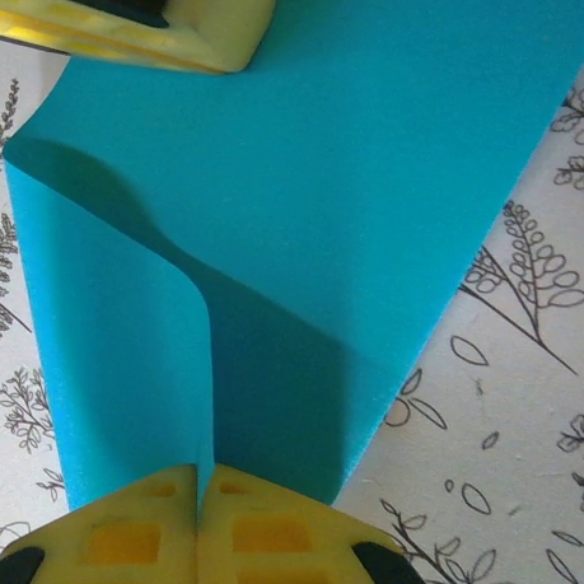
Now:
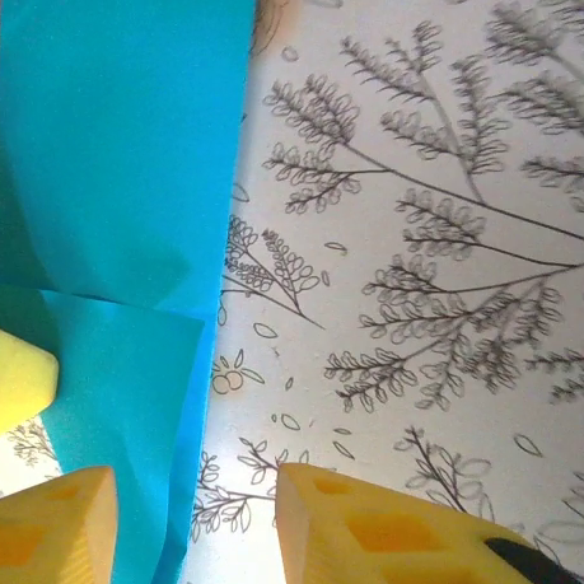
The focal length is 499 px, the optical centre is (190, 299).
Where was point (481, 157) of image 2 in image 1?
out of view
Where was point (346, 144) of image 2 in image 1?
out of view
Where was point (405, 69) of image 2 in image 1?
out of view
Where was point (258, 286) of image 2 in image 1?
[475, 283]
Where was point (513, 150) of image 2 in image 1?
out of view
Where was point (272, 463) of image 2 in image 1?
[425, 551]
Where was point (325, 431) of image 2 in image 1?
[535, 530]
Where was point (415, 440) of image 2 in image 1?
out of view
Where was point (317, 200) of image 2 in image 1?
out of view
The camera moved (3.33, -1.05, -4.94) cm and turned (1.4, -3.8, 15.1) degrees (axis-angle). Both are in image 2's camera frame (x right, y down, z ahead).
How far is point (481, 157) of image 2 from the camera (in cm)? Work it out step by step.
Match in image 1: out of view, so can't triangulate
Depth by eye ≈ 10.7 cm
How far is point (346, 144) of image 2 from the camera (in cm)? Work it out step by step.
Match in image 1: out of view, so can't triangulate
Depth by eye ≈ 12.0 cm
